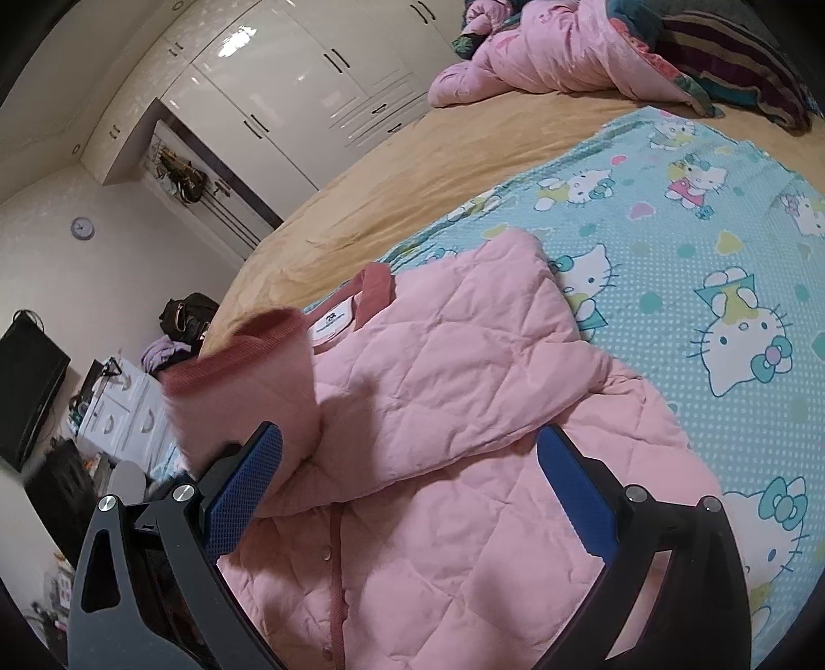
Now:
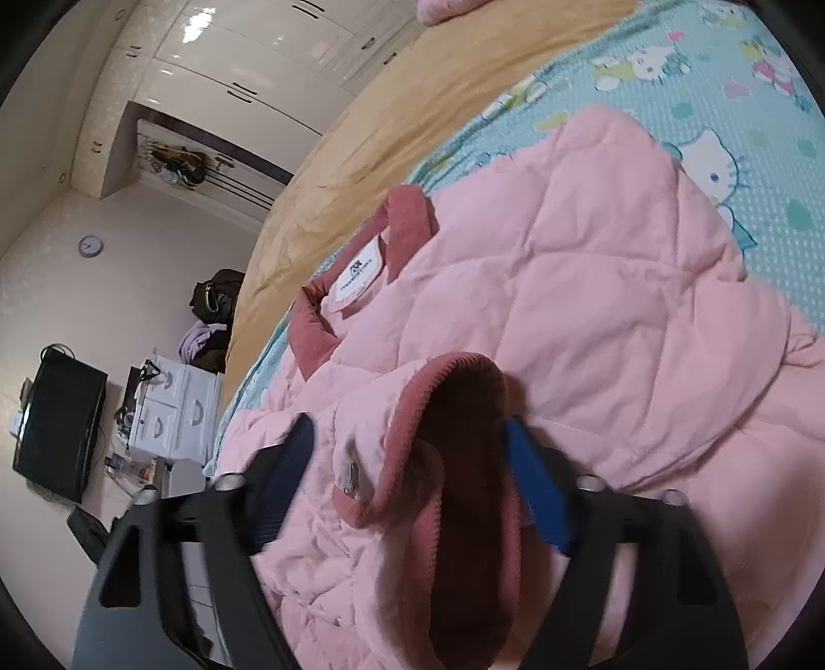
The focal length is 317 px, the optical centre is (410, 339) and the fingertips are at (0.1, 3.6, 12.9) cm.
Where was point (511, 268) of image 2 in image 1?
[427, 328]
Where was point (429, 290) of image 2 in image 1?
[379, 337]
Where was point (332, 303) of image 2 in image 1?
[307, 341]
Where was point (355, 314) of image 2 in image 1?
[325, 351]
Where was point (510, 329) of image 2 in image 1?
[418, 360]
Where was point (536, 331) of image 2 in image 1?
[432, 361]
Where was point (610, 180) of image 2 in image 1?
[494, 283]
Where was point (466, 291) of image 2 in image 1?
[399, 338]
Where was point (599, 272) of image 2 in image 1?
[474, 335]
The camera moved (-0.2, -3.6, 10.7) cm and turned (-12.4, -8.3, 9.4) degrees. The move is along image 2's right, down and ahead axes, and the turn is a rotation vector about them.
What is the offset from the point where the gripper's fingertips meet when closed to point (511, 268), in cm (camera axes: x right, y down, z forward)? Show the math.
Match in image 1: (427, 328)
Lens distortion: too large to triangulate
Depth by eye ≈ 14.3 cm
Right of the camera ≈ 4.8 cm
Down from the camera ≈ -3.4 cm
From the fingertips = (right, down, depth) - fingertips = (4.8, -3.4, 14.3) - (0.1, 3.6, 12.9) = (4.7, -7.0, 1.4) cm
Between the fingers? no
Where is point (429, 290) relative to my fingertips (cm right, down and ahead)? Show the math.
Match in image 1: (379, 337)
Lens distortion: small
With the camera's turn undone = (379, 337) rotated by (12.4, 8.3, -9.4) degrees = (419, 269)
Disparity in y = 269 - 290 = -21 px
Pixels from centre = 269 - 339 = -70 px
Depth = (focal length × move down - pixels from centre × move ahead) / disparity = (317 × (-3.6) - (-70) × 10.7) / (-21) = (-1141.2 - (-749)) / (-21) = -392.2 / (-21) = 18.7 cm
Right of the camera = (x - centre x) × depth / focal length = (429 - 410) × 18.7 / 317 = 1.1 cm
Down from the camera = (y - centre y) × depth / focal length = (290 - 339) × 18.7 / 317 = -2.9 cm
From the fingertips = (right, down, depth) - fingertips = (1.1, -2.9, 18.7) - (0.1, 3.6, 12.9) = (1.0, -6.5, 5.8) cm
Between the fingers? no
